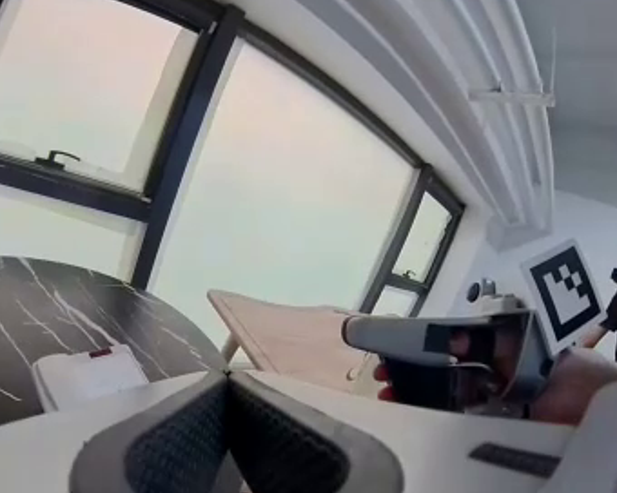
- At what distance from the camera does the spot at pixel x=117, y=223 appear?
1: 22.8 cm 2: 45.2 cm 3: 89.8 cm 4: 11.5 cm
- 3
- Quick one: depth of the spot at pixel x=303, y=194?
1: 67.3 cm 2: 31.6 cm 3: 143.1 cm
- 3
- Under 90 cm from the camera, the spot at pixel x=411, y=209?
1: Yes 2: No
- 2
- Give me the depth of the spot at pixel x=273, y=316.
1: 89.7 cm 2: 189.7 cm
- 1
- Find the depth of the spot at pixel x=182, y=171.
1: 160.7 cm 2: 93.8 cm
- 2
